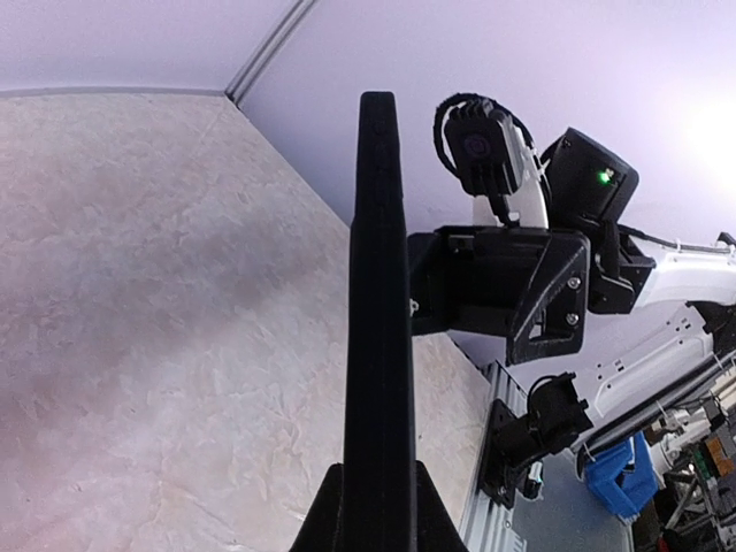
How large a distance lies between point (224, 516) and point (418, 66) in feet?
2.228

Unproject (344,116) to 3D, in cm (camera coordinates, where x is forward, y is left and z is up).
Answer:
(70.0, 4.5, 29.0)

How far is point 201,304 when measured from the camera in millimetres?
361

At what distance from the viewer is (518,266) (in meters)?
0.230

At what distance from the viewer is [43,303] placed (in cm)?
24.0

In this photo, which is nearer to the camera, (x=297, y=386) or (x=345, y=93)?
(x=297, y=386)

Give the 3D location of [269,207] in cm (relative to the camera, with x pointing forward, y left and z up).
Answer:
(54.7, 13.8, 9.6)

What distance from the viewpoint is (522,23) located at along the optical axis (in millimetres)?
542

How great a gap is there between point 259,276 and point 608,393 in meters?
0.457

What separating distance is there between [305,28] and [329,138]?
0.229 meters

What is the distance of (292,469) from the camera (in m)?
0.312

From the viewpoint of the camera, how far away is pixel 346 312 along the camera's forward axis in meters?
0.516

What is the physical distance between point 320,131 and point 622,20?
58.0 centimetres

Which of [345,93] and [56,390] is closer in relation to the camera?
[56,390]

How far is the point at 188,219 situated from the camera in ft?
1.367

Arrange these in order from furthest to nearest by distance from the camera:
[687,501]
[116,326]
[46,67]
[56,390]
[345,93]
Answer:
[687,501]
[345,93]
[46,67]
[116,326]
[56,390]

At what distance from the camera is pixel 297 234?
550mm

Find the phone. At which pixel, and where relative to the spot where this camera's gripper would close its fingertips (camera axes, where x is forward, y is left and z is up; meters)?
(377, 286), offset (-0.020, 0.000, 0.049)
